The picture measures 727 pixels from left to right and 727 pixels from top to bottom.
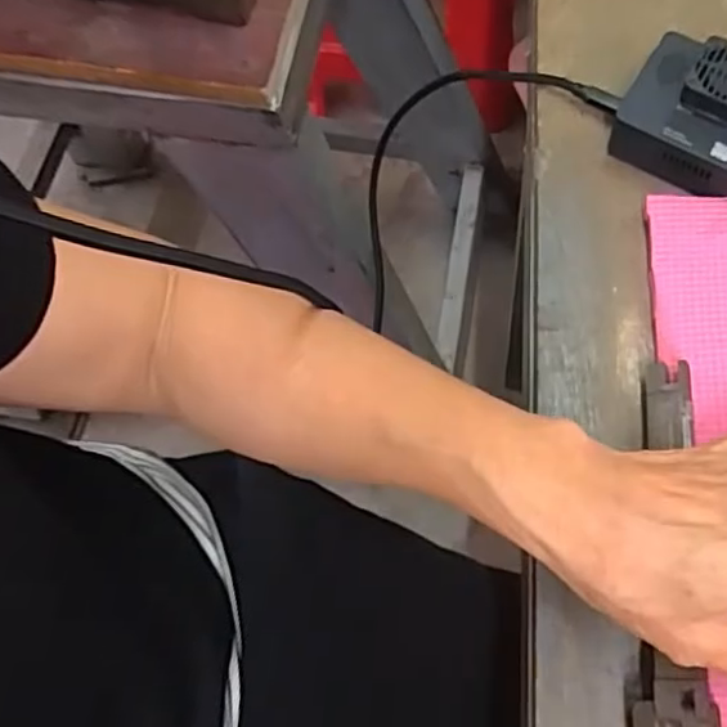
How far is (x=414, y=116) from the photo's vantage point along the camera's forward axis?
97.5 centimetres

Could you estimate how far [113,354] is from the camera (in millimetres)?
332

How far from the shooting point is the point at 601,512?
26.5 centimetres

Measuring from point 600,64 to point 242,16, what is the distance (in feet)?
0.76

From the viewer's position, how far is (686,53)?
370 millimetres

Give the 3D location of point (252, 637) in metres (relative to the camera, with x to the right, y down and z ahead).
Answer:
(-0.060, 0.165, 0.509)

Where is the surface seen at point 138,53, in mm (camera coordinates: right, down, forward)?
(-133, -195, 501)

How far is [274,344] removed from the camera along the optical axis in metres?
0.32

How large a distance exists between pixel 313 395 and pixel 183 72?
28.0cm

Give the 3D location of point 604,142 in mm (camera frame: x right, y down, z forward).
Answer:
(135, -124, 398)

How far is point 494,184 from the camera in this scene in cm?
111.6

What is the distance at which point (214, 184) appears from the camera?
0.60 m

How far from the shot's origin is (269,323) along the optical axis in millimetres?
328

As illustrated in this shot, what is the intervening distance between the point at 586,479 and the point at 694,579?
5.1cm

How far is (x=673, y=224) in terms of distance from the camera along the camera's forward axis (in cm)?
36.3
